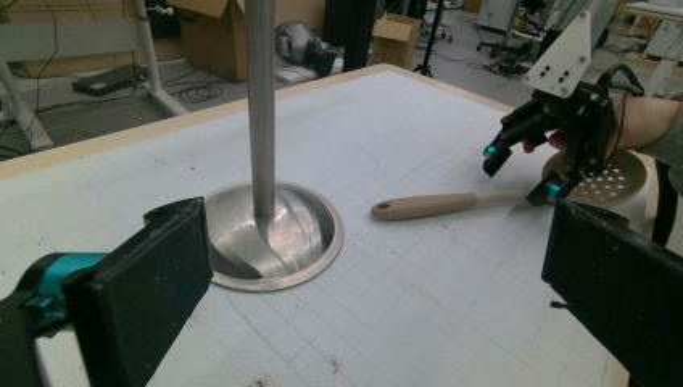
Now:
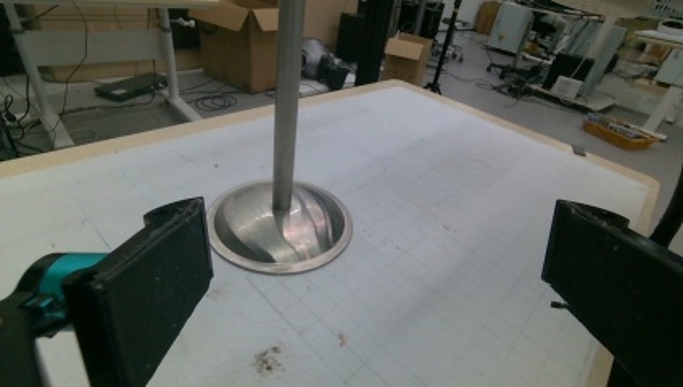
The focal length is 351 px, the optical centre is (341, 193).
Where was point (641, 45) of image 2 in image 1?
[630, 18]
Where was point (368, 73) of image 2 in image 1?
[356, 57]
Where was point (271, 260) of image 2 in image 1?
[256, 275]
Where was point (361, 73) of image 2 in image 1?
[349, 57]
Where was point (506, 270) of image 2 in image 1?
[512, 271]
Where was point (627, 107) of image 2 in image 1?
[618, 82]
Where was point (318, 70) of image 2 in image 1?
[305, 55]
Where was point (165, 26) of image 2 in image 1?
[141, 15]
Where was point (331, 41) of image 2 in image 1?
[316, 24]
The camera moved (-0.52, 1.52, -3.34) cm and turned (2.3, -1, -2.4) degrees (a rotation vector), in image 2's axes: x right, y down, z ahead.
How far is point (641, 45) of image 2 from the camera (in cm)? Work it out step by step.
Same point in image 1: (630, 18)
Lens distortion: small
With the camera's turn undone = (630, 18) rotated by (-2.3, 1, 2.4) degrees = (642, 45)
Shift in x = 642 - 641 = 1 px, too small to triangulate
Depth by eye ~ 354.7 cm
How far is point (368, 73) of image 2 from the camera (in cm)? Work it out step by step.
Same point in image 1: (356, 57)
Lens distortion: small
With the camera's turn undone = (356, 57) rotated by (-2.3, 1, 2.4) degrees = (367, 74)
Shift in x = 367 - 368 = -1 px, too small to triangulate
Depth by eye ~ 190.7 cm
